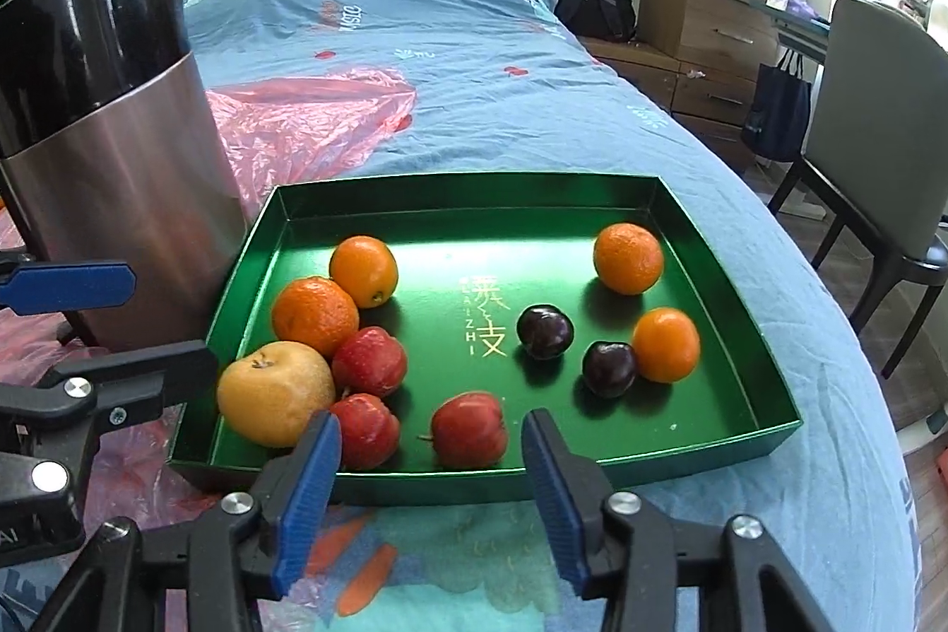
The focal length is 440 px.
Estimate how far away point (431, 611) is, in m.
0.140
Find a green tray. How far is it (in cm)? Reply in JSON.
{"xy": [486, 228], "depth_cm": 30.3}
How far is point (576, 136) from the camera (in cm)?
41.9
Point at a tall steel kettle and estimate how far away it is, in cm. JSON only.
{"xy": [104, 150], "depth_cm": 15.0}
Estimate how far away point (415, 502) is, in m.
0.171
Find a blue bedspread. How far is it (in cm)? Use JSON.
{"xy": [479, 66], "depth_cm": 63.6}
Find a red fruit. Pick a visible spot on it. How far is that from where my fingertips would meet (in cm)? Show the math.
Where the fingertips would meet: pixel (433, 426), depth ≈ 12.9 cm
Red fruit: pixel (468, 430), depth ≈ 17.0 cm
Ahead = object depth − fingertip depth = 17.0 − 12.9 = 4.1 cm
Right of the fingertips ≈ 1.5 cm
Down from the fingertips ≈ 1.3 cm
Distance = √(ahead² + right² + down²) = √(4.1² + 1.5² + 1.3²) = 4.6 cm
